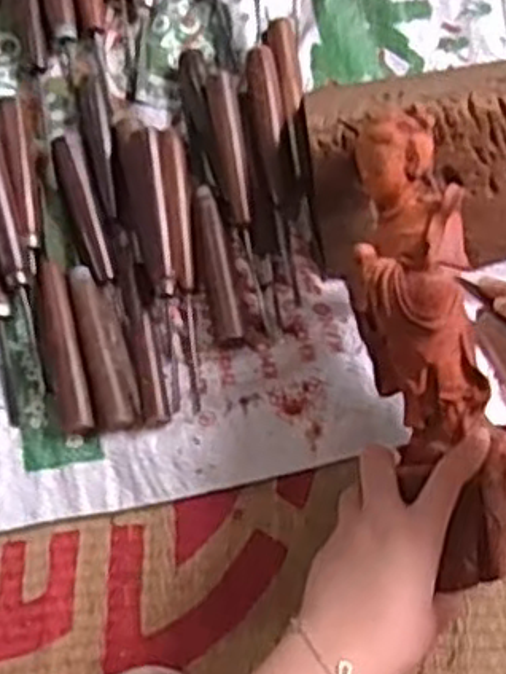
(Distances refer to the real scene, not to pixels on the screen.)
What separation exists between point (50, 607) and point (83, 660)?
0.124 feet

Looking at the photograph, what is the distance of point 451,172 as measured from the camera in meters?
0.580

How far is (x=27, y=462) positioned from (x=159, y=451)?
84 millimetres

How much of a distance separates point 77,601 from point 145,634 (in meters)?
0.047

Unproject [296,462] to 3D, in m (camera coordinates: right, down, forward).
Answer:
(0.028, 0.079, 0.596)

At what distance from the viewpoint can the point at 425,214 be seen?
0.518 meters

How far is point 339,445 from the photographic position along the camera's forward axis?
1.954 ft

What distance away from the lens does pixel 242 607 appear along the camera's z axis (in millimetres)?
582

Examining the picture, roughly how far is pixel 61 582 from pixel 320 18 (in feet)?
1.351

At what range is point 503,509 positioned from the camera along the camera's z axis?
1.665 feet

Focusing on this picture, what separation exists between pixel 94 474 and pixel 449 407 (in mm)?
229

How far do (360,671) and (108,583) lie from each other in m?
0.211

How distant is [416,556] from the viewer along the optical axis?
0.477 m

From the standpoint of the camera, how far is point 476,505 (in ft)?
1.638

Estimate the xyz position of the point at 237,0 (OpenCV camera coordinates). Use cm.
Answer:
(-1.0, -23.6, 67.0)

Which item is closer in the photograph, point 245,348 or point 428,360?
point 428,360

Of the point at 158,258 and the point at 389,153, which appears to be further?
the point at 158,258

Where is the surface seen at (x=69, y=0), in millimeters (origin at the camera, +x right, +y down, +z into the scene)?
(-127, -234, 677)

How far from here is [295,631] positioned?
0.450 meters

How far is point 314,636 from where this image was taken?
442 mm

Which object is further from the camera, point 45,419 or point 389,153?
point 45,419
